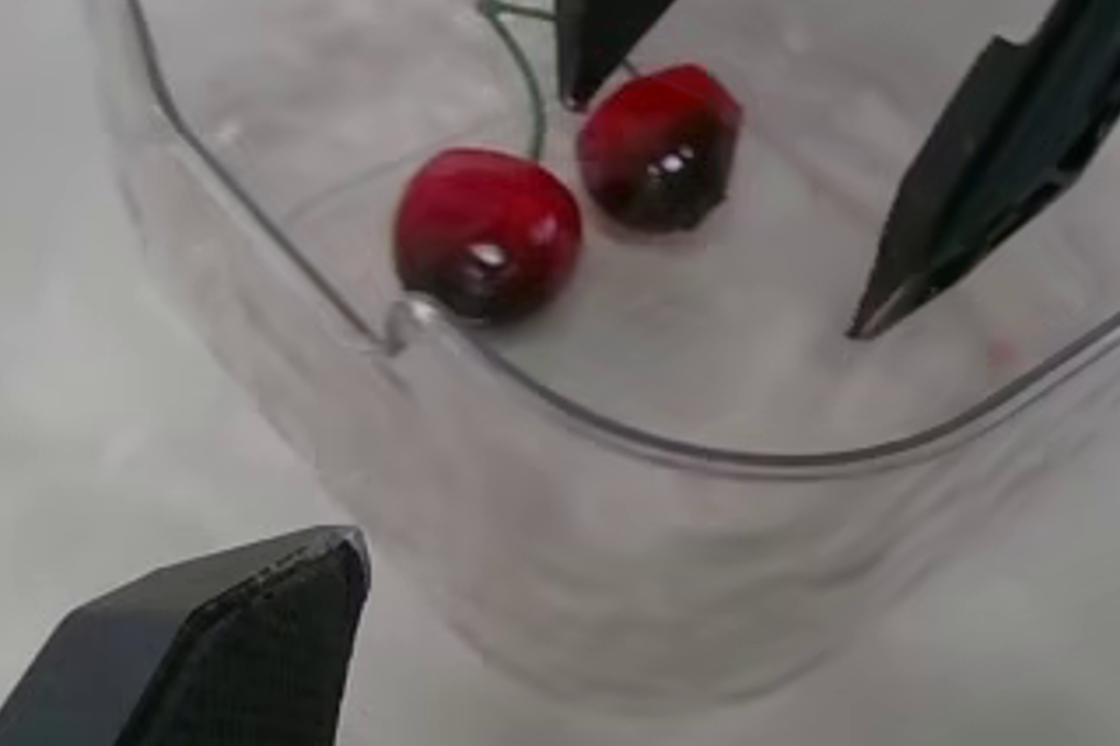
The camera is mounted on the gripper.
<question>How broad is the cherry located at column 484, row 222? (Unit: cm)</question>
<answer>3.0 centimeters</answer>
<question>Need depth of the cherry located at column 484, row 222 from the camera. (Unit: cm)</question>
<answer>22.3 centimeters</answer>
